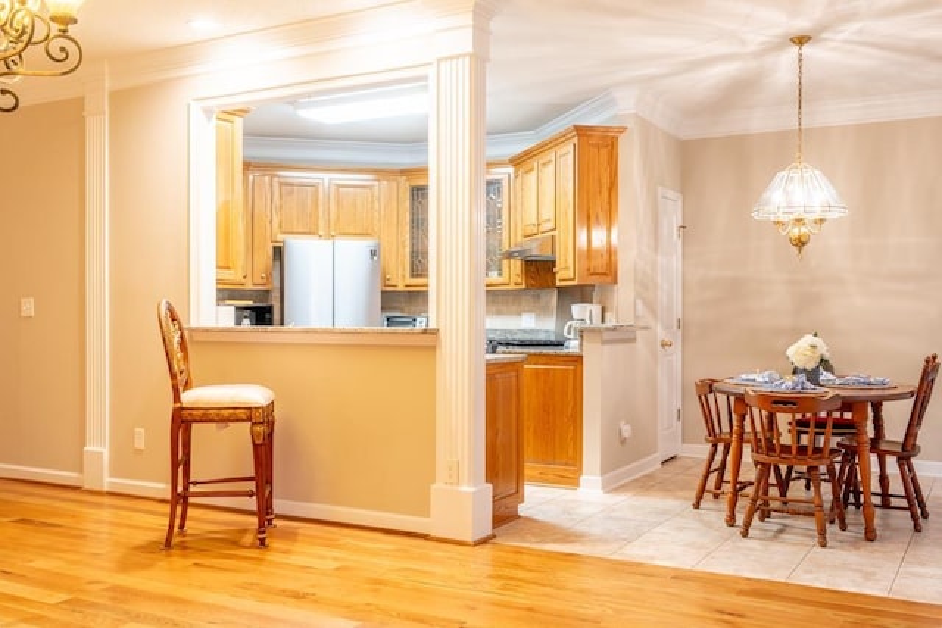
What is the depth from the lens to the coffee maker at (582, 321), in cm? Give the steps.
Edges: (578, 303), (578, 349)
Actual span parallel to the image plane ≈ 31.9 cm
Apparent span = 349 - 303 = 46 px
Focal length ≈ 910 px
Distance = focal length · actual span / apparent span = 910 · 31.9 / 46 = 631.1 cm
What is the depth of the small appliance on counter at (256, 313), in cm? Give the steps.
Edges: (234, 314), (273, 314)
Actual span parallel to the image plane ≈ 32.4 cm
Apparent span = 273 - 234 = 39 px
Distance = focal length · actual span / apparent span = 910 · 32.4 / 39 = 756.0 cm
